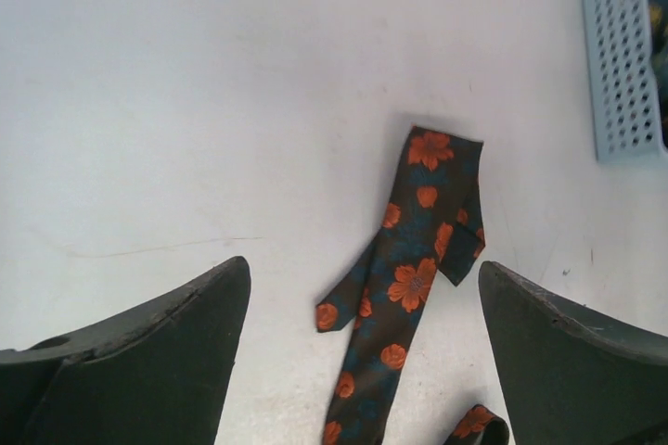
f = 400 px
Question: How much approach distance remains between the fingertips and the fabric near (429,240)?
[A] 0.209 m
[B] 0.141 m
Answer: [B]

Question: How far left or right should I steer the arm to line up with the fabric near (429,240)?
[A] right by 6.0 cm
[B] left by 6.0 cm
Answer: [A]

